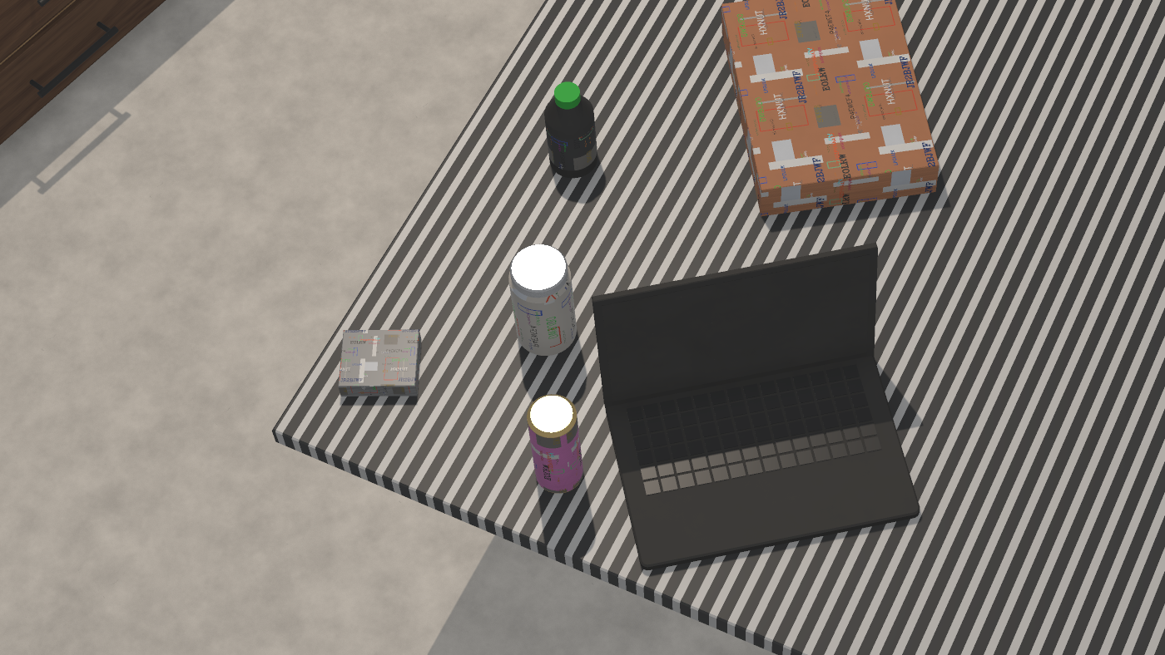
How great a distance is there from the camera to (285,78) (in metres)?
3.640

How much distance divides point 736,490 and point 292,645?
86.5cm

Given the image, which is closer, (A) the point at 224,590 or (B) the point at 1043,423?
(B) the point at 1043,423

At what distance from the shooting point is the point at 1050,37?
2.833 metres

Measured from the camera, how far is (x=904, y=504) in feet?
8.182

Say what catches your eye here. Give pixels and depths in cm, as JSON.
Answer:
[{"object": "bottle", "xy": [571, 132], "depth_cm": 268.4}, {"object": "laptop", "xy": [751, 407], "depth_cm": 256.6}]

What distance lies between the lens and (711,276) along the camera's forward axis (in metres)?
2.441

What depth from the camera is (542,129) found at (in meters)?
2.802

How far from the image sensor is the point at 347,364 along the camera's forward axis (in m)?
2.613

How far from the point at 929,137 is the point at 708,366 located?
401 millimetres

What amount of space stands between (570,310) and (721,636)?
27.67 inches

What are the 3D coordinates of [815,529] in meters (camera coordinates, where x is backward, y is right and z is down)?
(-2.484, 0.250, 0.217)

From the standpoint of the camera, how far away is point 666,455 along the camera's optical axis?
8.334 ft

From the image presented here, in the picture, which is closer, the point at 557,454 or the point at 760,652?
the point at 557,454

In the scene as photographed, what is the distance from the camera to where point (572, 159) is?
8.951 ft

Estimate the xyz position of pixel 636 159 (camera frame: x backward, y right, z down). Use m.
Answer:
(-2.771, 0.064, -0.202)

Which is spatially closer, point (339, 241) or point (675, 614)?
point (675, 614)

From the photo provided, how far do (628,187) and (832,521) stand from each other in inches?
19.93
